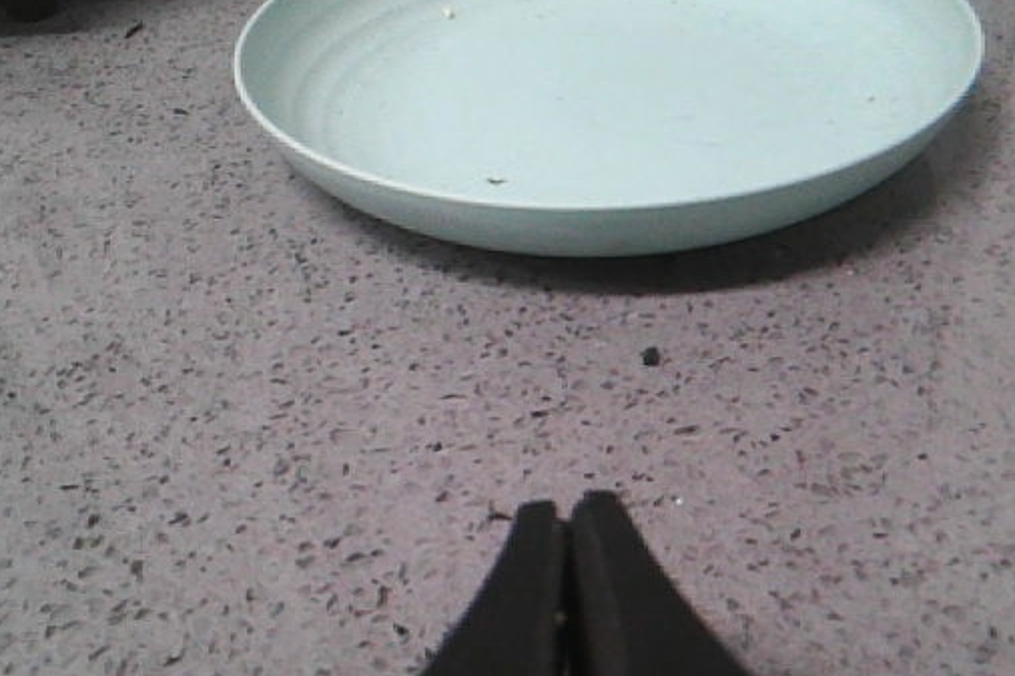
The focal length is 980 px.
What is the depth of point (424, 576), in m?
0.162
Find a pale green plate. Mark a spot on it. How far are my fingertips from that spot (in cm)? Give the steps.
Where the fingertips would meet: at (581, 570), depth: about 11.7 cm
Pale green plate: at (608, 67), depth: about 30.3 cm
Ahead = object depth - fingertip depth = 30.3 - 11.7 = 18.6 cm
Right of the fingertips: about 1.0 cm
Down from the fingertips: about -10.5 cm
Straight-line distance = sqrt(ahead^2 + right^2 + down^2) = sqrt(18.6^2 + 1.0^2 + (-10.5)^2) = 21.4 cm
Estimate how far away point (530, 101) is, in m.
0.288
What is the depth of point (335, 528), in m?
0.171
